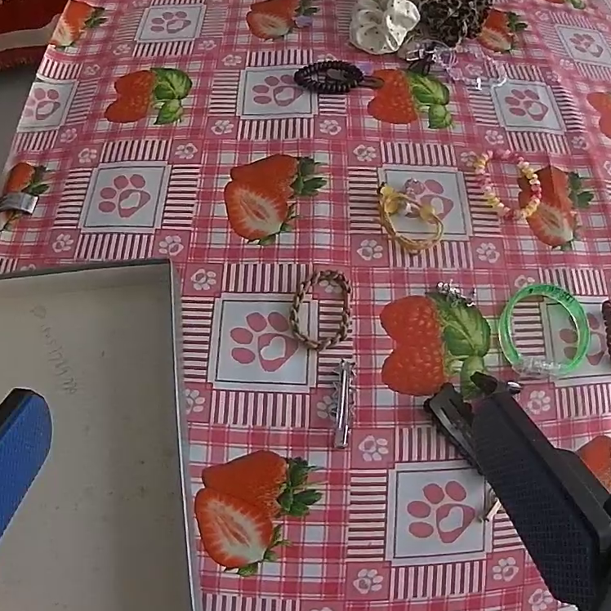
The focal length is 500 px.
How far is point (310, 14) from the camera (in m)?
0.528
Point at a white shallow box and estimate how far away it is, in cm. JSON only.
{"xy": [91, 581], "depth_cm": 28.0}
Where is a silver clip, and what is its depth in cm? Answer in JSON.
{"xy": [345, 396], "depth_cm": 33.4}
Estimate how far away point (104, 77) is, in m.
0.504
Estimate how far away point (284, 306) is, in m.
0.370
